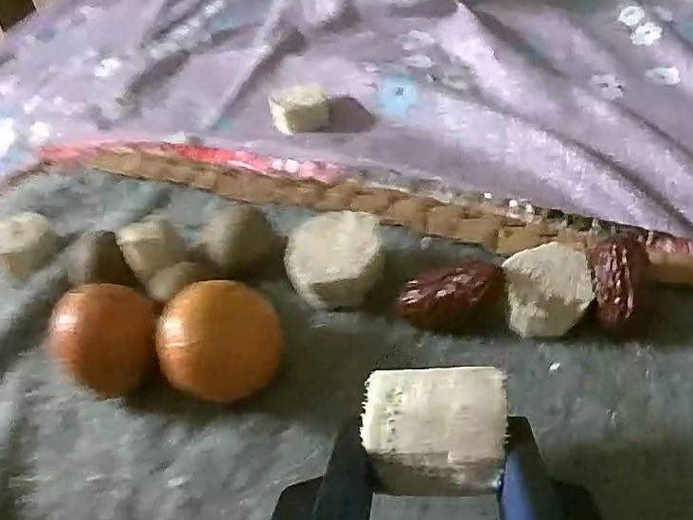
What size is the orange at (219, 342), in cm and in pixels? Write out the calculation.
Physical size ≈ 3.2 cm
Endpoints: (219, 280), (219, 402)
Size in the image = 402 − 280 = 122 px
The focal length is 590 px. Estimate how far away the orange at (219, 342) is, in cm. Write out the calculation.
Distance from the camera = focal length × physical size ÷ size in the image = 590 × 3.2 ÷ 122 = 15.5 cm
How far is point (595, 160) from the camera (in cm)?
20.3
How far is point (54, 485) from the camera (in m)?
0.141
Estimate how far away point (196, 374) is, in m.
0.142
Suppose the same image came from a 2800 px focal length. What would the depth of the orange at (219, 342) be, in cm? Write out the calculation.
Distance from the camera = focal length × physical size ÷ size in the image = 2800 × 3.2 ÷ 122 = 73.4 cm
